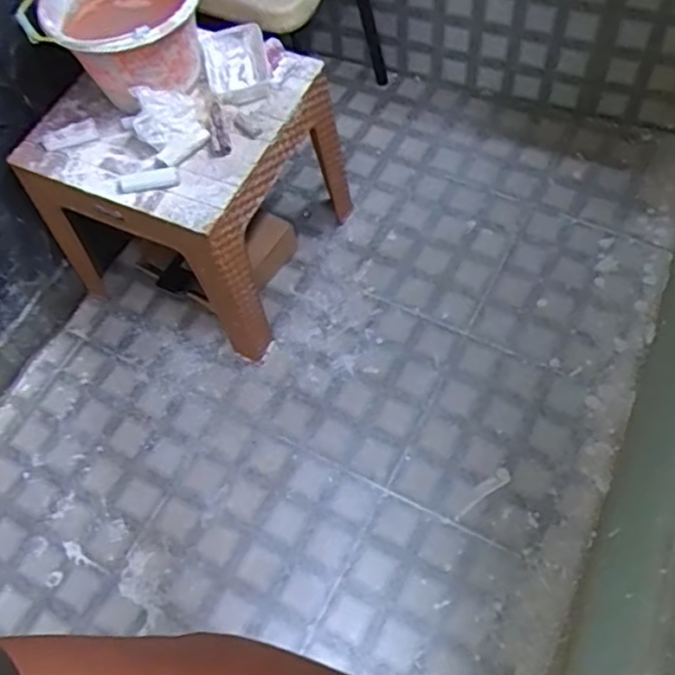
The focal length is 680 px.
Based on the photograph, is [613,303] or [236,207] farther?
[613,303]

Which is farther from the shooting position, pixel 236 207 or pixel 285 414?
pixel 285 414

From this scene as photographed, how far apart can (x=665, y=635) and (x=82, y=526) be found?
1.054 meters

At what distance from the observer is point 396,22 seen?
5.466 ft

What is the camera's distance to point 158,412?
1437 millimetres

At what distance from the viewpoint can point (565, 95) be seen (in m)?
1.725

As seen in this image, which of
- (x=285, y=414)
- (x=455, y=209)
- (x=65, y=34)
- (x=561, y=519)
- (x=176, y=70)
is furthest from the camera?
(x=455, y=209)

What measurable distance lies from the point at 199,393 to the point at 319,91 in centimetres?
66.5

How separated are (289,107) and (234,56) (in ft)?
0.628

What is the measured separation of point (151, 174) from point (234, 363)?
0.492 metres

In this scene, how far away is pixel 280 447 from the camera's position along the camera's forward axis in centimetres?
139.8

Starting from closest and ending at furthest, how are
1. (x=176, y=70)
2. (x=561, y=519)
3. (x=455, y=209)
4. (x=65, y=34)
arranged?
(x=65, y=34) < (x=176, y=70) < (x=561, y=519) < (x=455, y=209)

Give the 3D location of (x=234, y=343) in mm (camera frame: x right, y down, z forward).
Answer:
(-229, 13, 1497)

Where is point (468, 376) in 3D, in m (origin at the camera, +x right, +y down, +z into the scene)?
(0.283, 0.085, 1.454)

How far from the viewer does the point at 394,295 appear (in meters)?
1.569

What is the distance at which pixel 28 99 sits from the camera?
123.2 centimetres

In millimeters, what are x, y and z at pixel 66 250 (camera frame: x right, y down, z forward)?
(-560, -179, 1398)

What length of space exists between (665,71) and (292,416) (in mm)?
1163

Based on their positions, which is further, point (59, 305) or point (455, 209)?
point (455, 209)

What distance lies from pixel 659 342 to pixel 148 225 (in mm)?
1051

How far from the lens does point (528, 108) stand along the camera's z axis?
1.748 metres

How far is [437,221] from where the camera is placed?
5.418 feet

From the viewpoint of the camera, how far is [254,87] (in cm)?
118.7
